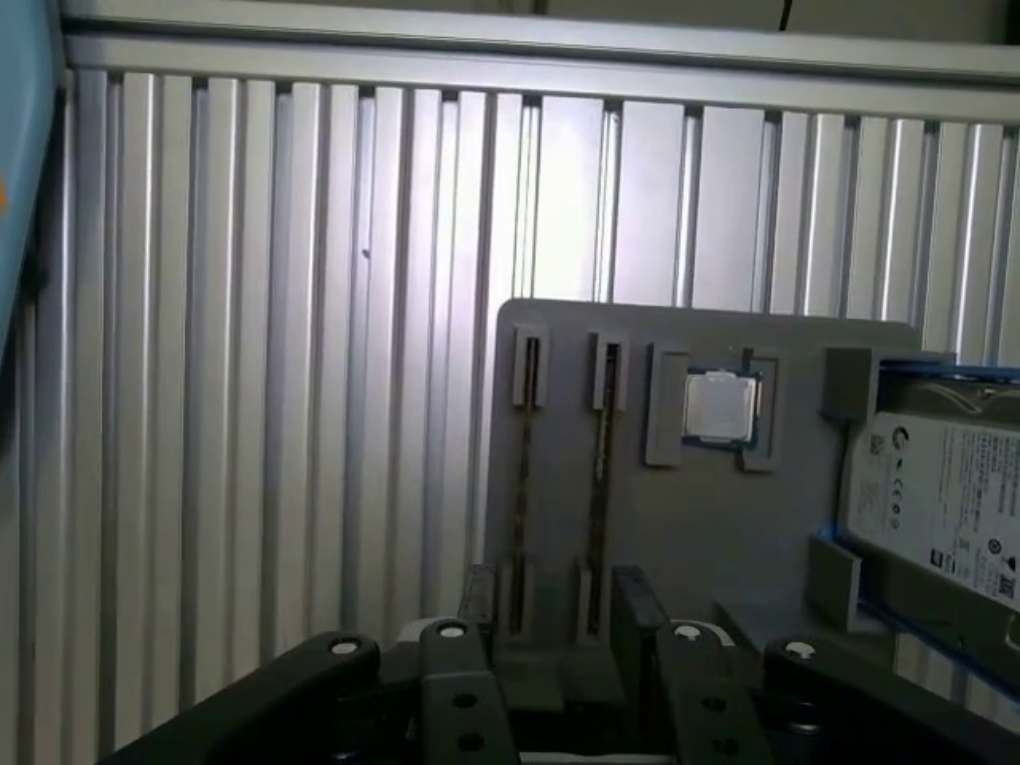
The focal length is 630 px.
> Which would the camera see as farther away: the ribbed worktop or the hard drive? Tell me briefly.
The ribbed worktop, it's more distant.
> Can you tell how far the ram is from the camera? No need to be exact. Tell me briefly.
30 centimeters from the camera.
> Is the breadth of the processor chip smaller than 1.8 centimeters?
nope
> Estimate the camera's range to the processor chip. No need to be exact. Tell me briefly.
Roughly 30 centimeters.
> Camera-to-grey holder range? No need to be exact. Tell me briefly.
That's 31 centimeters.
